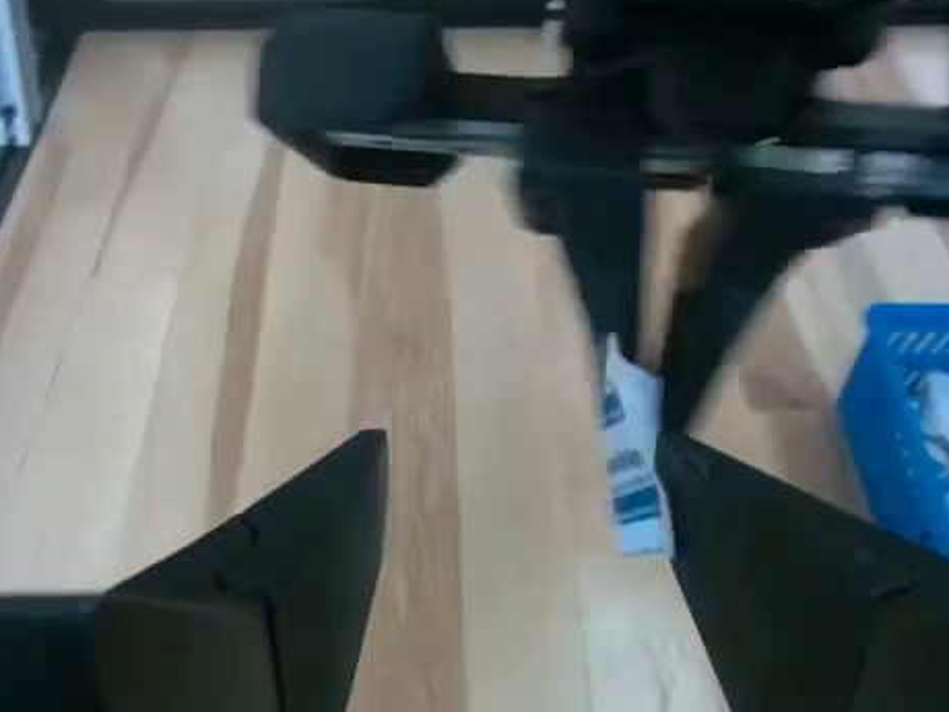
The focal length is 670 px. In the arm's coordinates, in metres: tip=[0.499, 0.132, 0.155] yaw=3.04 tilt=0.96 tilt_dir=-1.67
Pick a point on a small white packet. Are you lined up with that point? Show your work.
Small white packet: at (630, 442)
Spot straight below the gripper: (491, 645)
Gap right in the picture ≈ 0.026 m
Gap up in the picture ≈ 0.018 m
Picture right, in the arm's axes = (cos(yaw), sin(yaw)) = (cos(3.04), sin(3.04)) = (-0.995, 0.101)
Picture up, in the arm's axes = (-sin(yaw), cos(yaw)) = (-0.101, -0.995)
Move = gap right · picture right + gap up · picture up = 0.026 · (-0.995, 0.101) + 0.018 · (-0.101, -0.995) = (-0.028, -0.015) m
Target = tip + move = (0.499, 0.132) + (-0.028, -0.015) = (0.471, 0.117) m
Distance to move = √((-0.028)² + (-0.015)²) = 0.032 m
Lined up (within 0.02 m)? 0.032 ≥ 0.02, so no
